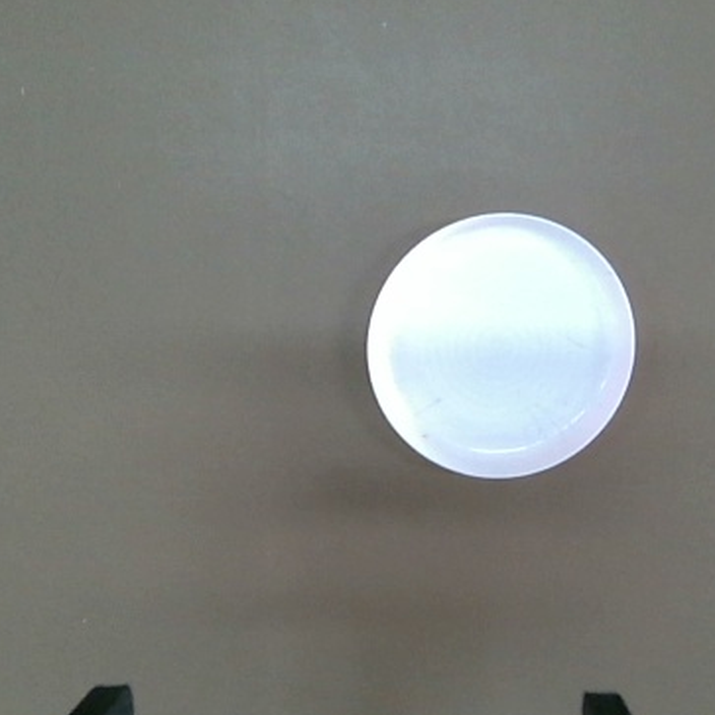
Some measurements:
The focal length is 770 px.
* **the white plate near (503, 339) width:** 0.184 meters
